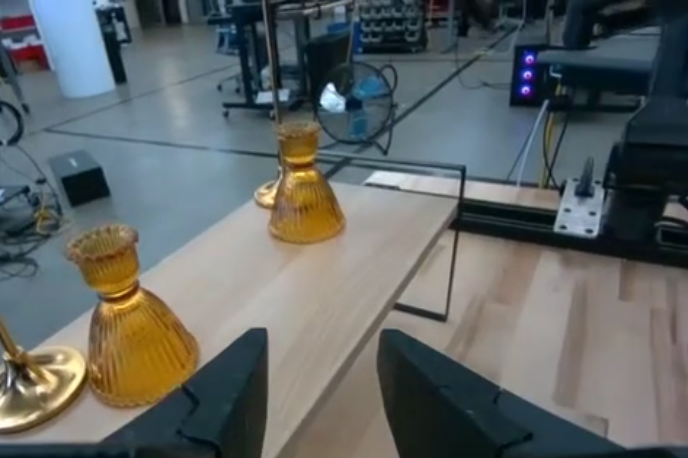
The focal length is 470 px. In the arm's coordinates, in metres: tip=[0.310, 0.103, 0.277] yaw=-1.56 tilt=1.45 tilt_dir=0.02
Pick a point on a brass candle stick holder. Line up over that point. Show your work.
Brass candle stick holder: pixel (26, 390)
Spot straight below the gripper: below the picture
Offset right in the picture ≈ -0.167 m
Offset up in the picture ≈ 0.119 m
Picture right, in the arm's axes = (cos(yaw), sin(yaw)) = (cos(-1.56), sin(-1.56)) = (0.011, -1.000)
Picture up, in the arm's axes = (-sin(yaw), cos(yaw)) = (1.000, 0.011)
Move = offset right × picture right + offset up × picture up = -0.167 × (0.011, -1.000) + 0.119 × (1.000, 0.011) = (0.117, 0.168) m
Goal = tip + move = (0.310, 0.103) + (0.117, 0.168) = (0.427, 0.271) m
Length of the move = √(0.117² + 0.168²) = 0.205 m
Lined up to begin with (within 0.02 m)? 0.205 ≥ 0.02, so no
